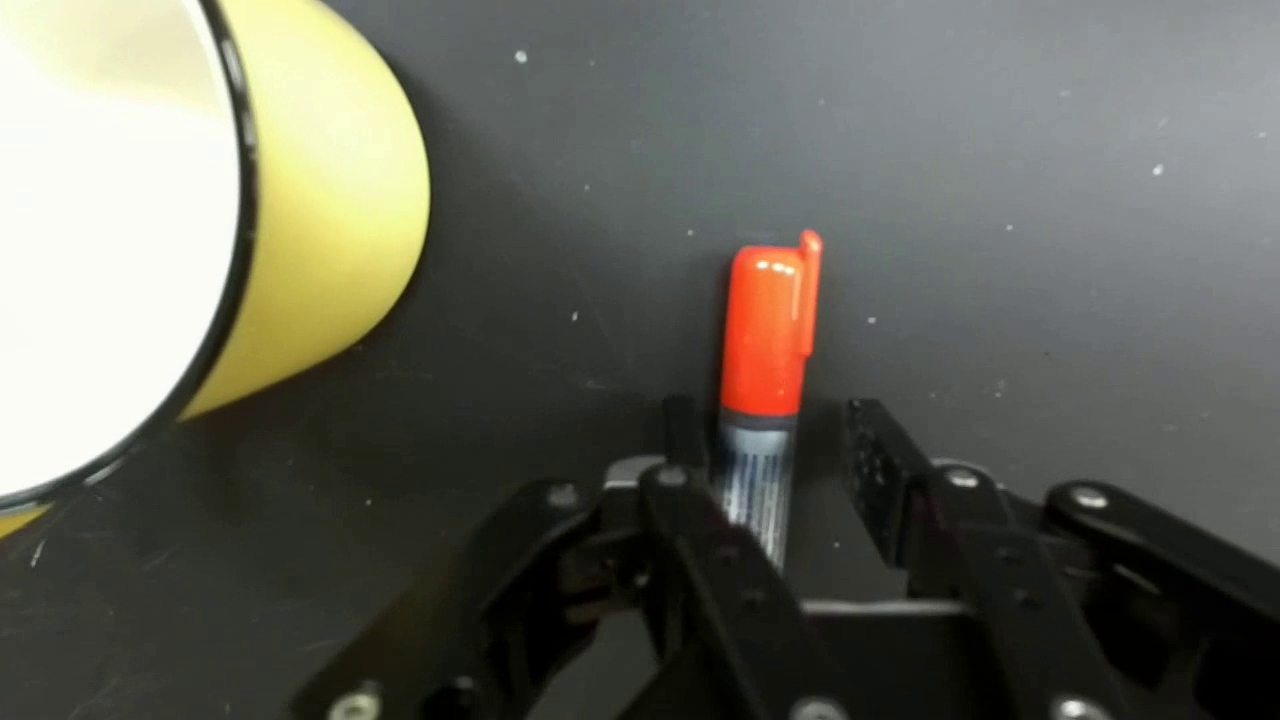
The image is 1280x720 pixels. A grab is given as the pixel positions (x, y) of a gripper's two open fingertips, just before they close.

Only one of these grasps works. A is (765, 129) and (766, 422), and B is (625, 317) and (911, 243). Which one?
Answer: B

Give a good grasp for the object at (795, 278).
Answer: [[671, 374], [842, 391]]

